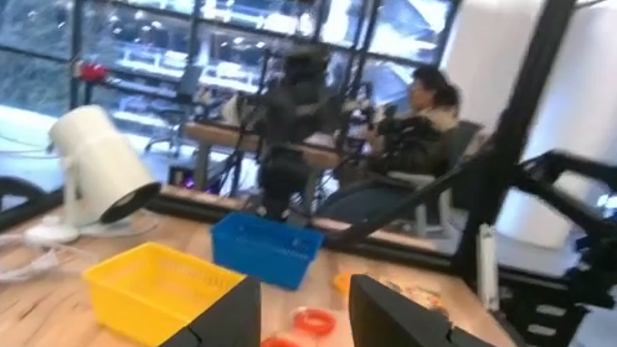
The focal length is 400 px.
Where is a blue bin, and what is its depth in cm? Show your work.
Location: (266, 249)
Endpoints: (211, 236), (309, 262)
Size in the image = √((309 - 211)² + (262 - 236)²) = 101 px
Actual size ≈ 14.3 cm
Distance = focal length · actual size / size in the image = 400 · 14.3 / 101 = 56.6 cm
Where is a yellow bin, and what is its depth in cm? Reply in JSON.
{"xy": [155, 286], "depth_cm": 48.1}
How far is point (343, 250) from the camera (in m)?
0.74
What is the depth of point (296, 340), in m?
0.45
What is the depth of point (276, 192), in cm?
71.5
